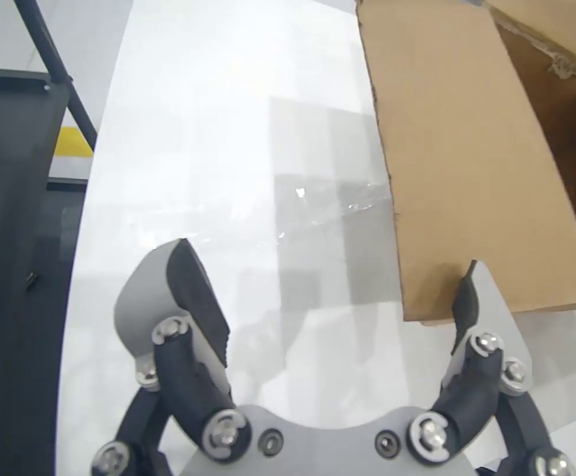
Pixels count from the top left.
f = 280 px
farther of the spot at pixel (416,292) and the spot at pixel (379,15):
the spot at pixel (379,15)
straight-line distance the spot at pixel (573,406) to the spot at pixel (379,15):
46.2 centimeters
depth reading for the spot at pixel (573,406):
26.8 centimeters
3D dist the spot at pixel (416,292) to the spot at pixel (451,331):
19.9 centimeters
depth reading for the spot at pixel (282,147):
29.8 centimeters
